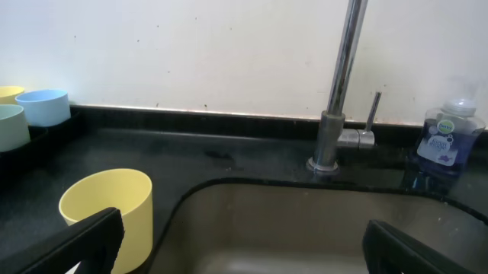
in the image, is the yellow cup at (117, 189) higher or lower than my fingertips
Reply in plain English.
The yellow cup at (117, 189) is higher in the image.
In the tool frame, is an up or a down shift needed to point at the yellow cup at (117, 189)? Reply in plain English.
It's down in the gripper's frame.
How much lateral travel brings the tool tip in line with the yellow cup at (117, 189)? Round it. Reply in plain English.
14 cm left.
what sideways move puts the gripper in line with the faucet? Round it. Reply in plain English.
14 cm right.
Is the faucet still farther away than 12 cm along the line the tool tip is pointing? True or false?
True.
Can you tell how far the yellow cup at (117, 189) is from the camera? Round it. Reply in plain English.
It's 27 cm away.
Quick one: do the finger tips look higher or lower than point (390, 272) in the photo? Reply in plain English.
The finger tips are higher in the photo.
